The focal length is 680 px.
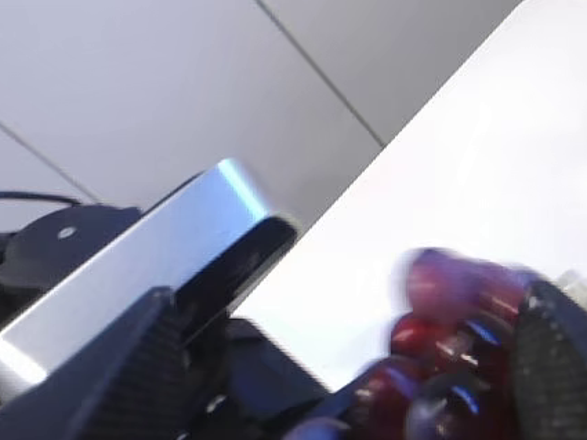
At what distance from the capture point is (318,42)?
1.182 m

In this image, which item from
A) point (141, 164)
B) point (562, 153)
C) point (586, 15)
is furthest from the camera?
point (141, 164)

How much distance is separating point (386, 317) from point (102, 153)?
0.638 metres

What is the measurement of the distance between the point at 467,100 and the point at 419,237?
0.674 ft

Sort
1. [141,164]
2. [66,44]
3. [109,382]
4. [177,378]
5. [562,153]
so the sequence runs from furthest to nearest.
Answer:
1. [141,164]
2. [66,44]
3. [562,153]
4. [177,378]
5. [109,382]

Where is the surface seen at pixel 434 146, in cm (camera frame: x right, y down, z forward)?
(16.8, -8.7, 79.4)

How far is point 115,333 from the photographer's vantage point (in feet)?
0.334

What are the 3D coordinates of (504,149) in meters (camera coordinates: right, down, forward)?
(0.227, -0.075, 0.709)

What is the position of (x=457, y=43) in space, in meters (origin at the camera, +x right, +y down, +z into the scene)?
(0.325, -0.350, 1.301)

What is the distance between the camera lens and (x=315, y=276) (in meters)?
0.793

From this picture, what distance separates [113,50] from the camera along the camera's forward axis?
1.066 meters

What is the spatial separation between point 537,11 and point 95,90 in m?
0.673

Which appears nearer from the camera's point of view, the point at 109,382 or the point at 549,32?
the point at 109,382

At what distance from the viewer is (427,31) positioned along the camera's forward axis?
1.262m

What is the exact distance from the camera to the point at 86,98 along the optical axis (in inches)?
42.67

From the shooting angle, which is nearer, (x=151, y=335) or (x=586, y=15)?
(x=151, y=335)

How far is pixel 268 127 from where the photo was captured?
1.208m

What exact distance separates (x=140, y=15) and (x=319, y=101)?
346 millimetres

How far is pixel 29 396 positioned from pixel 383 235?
0.682 meters

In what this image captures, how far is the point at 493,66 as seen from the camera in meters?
0.813

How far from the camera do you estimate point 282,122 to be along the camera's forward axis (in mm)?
1214

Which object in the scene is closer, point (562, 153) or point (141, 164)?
point (562, 153)

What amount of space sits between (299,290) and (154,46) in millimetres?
512
